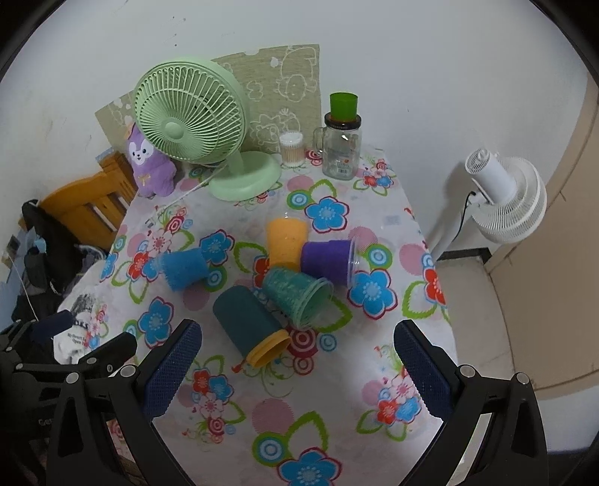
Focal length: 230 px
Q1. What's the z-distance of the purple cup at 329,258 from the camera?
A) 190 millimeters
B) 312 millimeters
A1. B

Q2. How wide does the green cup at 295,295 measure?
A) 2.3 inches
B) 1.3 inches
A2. A

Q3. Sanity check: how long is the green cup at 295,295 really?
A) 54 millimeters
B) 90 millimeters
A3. B

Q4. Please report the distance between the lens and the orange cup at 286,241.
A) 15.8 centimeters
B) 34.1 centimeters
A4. B

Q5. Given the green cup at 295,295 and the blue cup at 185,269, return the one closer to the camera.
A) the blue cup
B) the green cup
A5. B

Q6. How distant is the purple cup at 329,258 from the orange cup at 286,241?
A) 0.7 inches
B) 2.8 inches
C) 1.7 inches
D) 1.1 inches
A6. B

